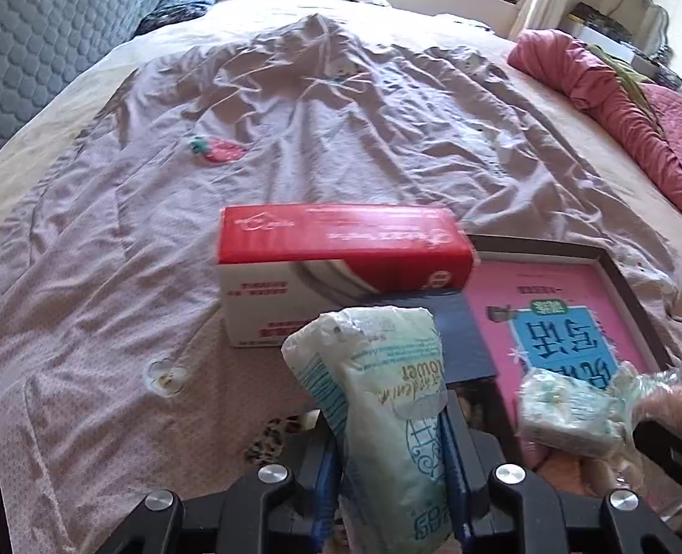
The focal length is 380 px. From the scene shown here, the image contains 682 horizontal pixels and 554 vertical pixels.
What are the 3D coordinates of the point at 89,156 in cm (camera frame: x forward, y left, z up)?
(40.2, 33.4, 16.0)

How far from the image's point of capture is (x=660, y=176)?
65.7 centimetres

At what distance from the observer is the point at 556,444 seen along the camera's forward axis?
200mm

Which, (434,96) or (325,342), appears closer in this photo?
(325,342)

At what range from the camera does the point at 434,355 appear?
0.109 metres

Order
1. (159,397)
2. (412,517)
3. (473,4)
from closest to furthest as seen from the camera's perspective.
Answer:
1. (412,517)
2. (159,397)
3. (473,4)

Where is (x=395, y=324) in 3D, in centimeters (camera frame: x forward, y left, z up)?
(10.9, -1.6, -1.4)

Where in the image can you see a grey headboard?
(7, 38)

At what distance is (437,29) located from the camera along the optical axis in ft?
3.942

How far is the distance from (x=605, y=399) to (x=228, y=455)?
260 millimetres

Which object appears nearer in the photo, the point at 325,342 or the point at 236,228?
the point at 325,342

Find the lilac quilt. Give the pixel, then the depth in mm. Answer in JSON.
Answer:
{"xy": [273, 118], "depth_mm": 516}

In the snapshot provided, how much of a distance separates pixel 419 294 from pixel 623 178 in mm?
713

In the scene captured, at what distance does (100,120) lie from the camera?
0.458 m

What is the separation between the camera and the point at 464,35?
1249 millimetres

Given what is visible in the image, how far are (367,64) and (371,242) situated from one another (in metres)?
0.588

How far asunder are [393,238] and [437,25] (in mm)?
1447

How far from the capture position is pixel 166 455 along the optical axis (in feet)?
0.702

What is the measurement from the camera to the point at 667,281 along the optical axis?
0.379 m
